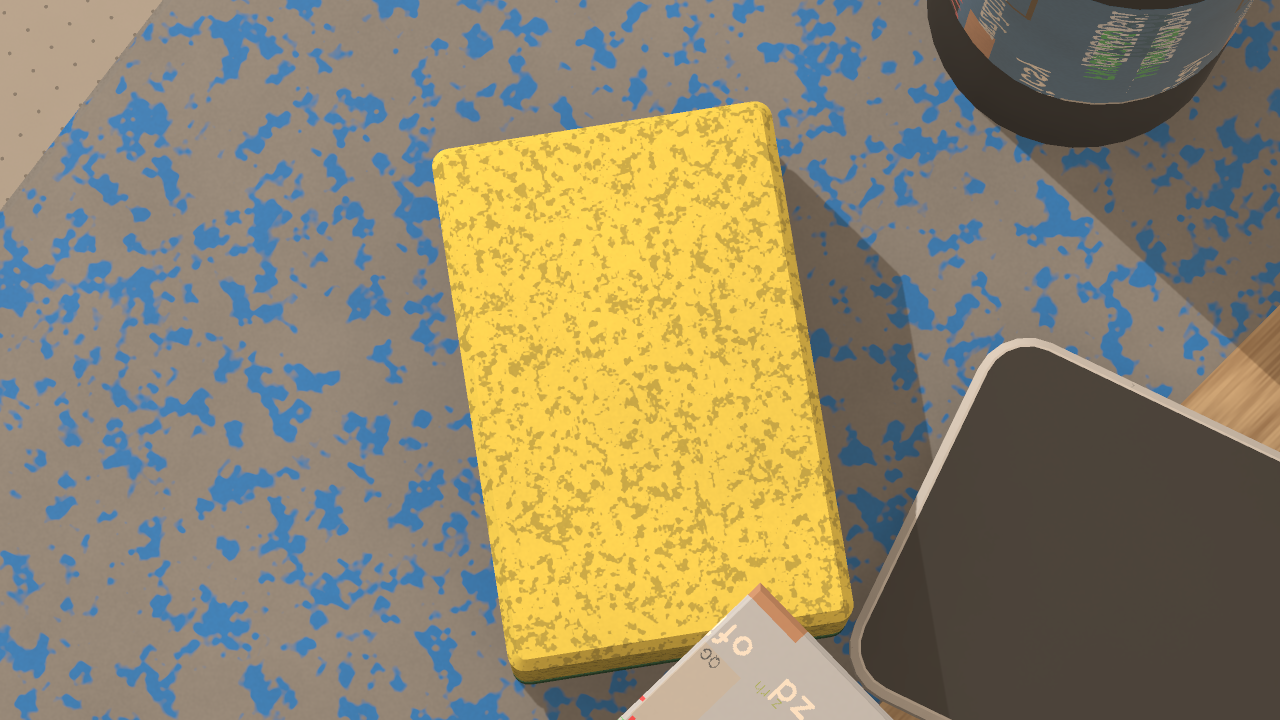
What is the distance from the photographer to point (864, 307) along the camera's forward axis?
0.847 meters

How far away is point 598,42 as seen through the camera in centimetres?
85.5

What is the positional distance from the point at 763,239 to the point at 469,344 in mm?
59

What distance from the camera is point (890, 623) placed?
0.829 meters

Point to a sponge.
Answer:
(639, 387)

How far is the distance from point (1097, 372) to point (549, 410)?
0.109m

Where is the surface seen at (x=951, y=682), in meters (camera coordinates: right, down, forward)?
(0.060, 0.062, 0.827)

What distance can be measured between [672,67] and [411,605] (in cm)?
11.8

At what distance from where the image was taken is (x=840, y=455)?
843 millimetres

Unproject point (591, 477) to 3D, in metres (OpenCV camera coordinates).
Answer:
(-0.009, 0.022, 0.808)

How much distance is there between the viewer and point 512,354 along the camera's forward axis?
2.663ft

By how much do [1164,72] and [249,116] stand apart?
184 mm

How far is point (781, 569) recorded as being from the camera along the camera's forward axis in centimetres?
80.5

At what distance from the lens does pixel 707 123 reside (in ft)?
2.686

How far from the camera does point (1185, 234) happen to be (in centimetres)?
84.9
